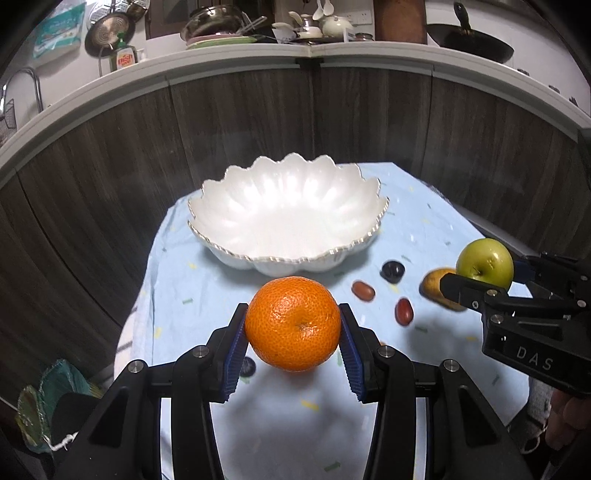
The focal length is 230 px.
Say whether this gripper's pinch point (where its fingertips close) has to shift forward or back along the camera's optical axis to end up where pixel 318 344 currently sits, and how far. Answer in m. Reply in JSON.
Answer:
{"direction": "back", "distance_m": 0.042}

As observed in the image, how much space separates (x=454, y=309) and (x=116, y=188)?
63.8cm

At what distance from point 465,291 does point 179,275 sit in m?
0.318

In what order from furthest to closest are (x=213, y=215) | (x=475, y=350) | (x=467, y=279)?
(x=213, y=215), (x=475, y=350), (x=467, y=279)

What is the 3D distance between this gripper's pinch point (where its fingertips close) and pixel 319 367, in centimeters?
10.1

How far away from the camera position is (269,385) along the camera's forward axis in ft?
0.596

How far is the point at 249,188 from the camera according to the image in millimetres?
397

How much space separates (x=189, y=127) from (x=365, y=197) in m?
0.416

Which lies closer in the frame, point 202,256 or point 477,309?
point 477,309

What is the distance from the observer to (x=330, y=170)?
0.391 m

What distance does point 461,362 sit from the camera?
16.8cm

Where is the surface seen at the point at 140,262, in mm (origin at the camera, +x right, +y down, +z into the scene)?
(-398, 31, 495)

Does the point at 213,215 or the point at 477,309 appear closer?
the point at 477,309

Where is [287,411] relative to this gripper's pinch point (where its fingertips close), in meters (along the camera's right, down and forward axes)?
(-0.004, 0.105, 0.031)

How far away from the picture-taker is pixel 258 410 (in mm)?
163

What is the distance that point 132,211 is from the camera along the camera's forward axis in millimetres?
426

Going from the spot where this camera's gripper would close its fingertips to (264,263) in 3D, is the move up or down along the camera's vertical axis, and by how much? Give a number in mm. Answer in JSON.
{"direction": "up", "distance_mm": 23}

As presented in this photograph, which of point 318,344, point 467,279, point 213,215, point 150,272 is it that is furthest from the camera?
point 213,215

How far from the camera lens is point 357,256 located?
0.987ft

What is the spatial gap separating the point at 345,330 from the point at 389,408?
4.5 centimetres

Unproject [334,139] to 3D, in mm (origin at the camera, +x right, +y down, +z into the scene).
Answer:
(134, -356, 658)

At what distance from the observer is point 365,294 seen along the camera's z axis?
0.795 ft

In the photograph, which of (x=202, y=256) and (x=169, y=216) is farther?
(x=169, y=216)

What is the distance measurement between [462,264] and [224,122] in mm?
565

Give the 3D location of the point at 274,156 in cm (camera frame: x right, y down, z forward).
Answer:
(-5.7, -28.8, 64.6)

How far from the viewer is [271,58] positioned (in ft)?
1.485

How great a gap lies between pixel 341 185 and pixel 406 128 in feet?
0.970
